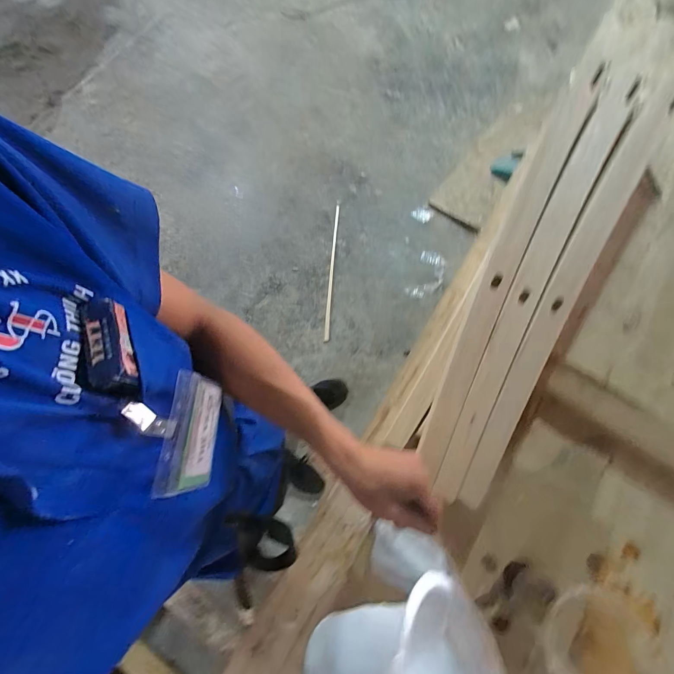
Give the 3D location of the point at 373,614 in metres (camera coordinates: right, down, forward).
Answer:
(0.030, 0.229, 0.274)

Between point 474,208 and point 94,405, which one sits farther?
point 474,208

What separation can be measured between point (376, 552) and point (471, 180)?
159.0cm

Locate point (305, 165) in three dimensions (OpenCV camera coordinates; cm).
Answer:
(-16.7, -90.0, 174.1)

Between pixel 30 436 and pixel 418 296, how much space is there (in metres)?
1.360

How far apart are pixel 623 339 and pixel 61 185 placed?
68.6cm

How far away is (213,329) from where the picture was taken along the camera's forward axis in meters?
0.334

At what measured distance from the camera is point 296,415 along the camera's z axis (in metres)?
0.346

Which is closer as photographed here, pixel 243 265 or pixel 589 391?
pixel 589 391

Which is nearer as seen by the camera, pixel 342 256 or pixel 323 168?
pixel 342 256

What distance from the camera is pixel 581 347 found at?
52.0 centimetres

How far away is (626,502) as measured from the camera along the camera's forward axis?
438mm

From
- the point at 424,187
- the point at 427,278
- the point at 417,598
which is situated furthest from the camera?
the point at 424,187

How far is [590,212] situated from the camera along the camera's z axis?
47.7 cm

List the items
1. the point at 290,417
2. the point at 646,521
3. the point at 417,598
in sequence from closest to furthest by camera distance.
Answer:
the point at 417,598 → the point at 290,417 → the point at 646,521

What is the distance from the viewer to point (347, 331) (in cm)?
140.9

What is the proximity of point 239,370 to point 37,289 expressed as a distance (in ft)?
0.593

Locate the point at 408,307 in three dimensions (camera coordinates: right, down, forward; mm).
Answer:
(307, -125, 1422)

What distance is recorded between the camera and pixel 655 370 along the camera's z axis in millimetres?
486

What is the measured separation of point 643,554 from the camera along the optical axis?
42.0cm

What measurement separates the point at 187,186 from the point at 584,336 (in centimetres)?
183.1

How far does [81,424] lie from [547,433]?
0.528 metres

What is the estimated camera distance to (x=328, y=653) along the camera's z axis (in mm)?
280
